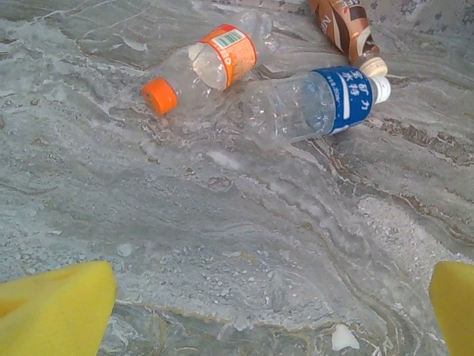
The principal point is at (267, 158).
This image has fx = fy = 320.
State the position of the green barcode relative to the fingertips of the gripper as x, y, z values in centimetres, with the camera axes being x right, y up, z forward.
(-3.5, 15.5, 22.5)
